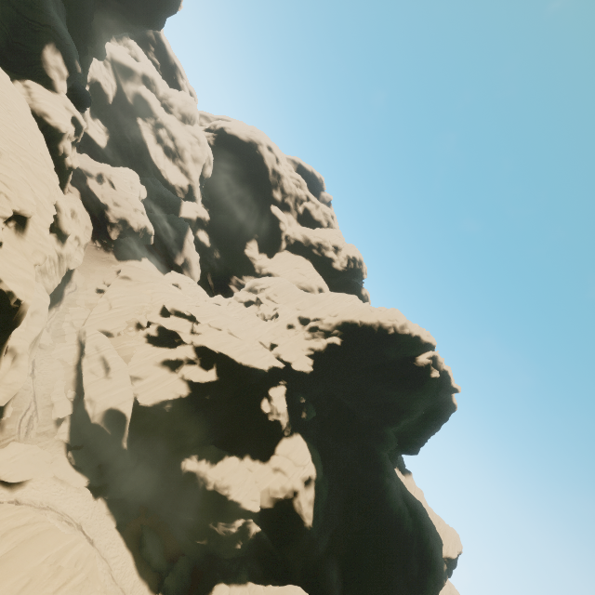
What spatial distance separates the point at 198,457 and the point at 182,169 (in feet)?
225

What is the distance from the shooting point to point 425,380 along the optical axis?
43.8 m

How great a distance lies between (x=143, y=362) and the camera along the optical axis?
3588cm

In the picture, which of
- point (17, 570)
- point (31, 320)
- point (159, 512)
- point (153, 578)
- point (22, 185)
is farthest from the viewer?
point (159, 512)

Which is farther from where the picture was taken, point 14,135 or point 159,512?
point 159,512

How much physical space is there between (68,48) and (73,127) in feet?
33.8

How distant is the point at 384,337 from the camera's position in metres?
44.5

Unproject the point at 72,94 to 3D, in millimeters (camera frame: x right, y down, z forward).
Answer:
(-34007, -30641, 44875)

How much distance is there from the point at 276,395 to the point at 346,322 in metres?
14.8

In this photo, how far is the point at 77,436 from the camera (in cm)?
3020

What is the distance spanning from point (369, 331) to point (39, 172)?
40824mm

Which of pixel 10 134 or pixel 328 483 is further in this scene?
pixel 328 483

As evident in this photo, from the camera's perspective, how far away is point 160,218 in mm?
79438

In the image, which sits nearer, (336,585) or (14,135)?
(14,135)

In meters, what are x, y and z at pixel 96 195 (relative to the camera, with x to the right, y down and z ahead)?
(-33.98, -17.18, 50.22)

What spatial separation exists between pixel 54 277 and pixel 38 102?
18.7m

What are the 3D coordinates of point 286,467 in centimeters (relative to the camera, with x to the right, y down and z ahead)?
(-127, 2014, 3531)

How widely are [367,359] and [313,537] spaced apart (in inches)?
924

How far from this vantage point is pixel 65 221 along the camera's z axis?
33406mm

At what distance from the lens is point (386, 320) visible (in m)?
45.0

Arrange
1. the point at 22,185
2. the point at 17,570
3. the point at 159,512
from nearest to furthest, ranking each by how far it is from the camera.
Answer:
the point at 17,570, the point at 22,185, the point at 159,512

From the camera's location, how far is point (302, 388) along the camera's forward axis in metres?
43.0

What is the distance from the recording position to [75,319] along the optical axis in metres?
36.7
